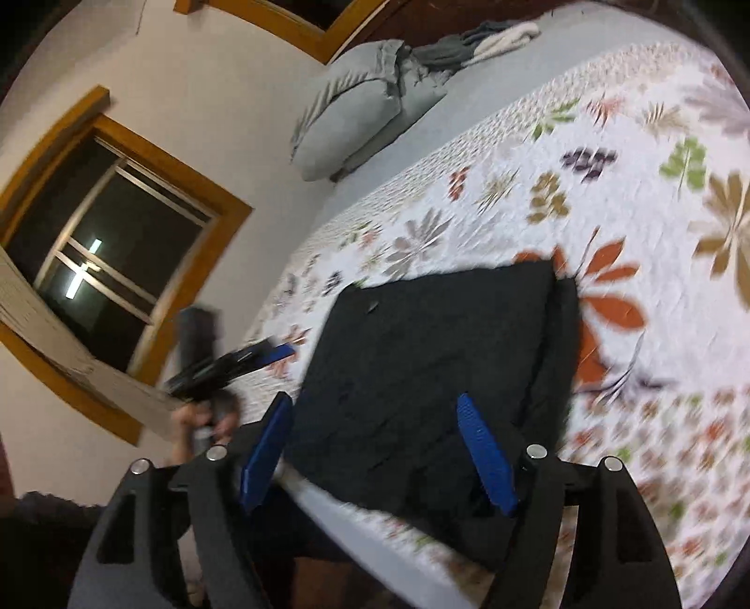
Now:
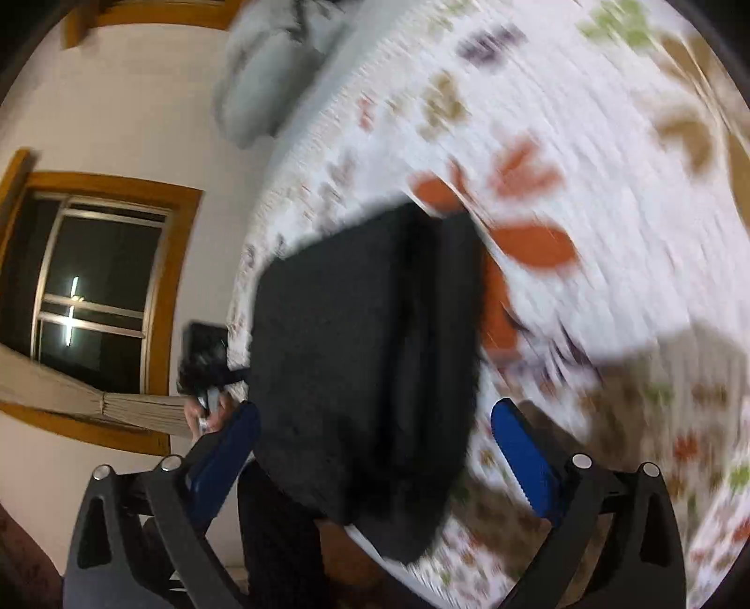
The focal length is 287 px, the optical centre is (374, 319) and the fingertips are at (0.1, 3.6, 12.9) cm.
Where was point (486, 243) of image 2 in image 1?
[581, 307]
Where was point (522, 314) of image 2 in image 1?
[606, 359]
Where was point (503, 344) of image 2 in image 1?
[589, 379]
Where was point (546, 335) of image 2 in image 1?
[624, 374]
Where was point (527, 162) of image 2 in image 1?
[613, 255]
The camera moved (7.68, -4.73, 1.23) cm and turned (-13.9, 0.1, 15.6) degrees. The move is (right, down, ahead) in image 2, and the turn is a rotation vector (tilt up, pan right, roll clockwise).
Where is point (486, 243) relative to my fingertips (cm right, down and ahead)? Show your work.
Same point in image 1: (581, 307)
Lens distortion: too large to triangulate
Depth by eye ≈ 14.8 cm
Right of the camera ≈ 6.3 cm
Down from the camera ≈ -4.3 cm
Offset = (right, down, depth) - fingertips = (6.3, -4.3, 14.8) - (0.1, 3.6, 12.9) = (6.2, -7.9, 1.9) cm
If I closed now, would that point be between the fingertips? no
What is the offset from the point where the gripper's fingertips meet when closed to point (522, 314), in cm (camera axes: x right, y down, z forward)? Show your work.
Same point in image 1: (606, 359)
Lens distortion: too large to triangulate
Depth by eye ≈ 12.6 cm
Right of the camera ≈ 7.2 cm
Down from the camera ≈ -0.3 cm
Offset = (right, down, depth) - fingertips = (7.2, -0.3, 12.6) - (0.1, 3.6, 12.9) = (7.1, -3.9, -0.3) cm
If I closed now, would that point be between the fingertips? no
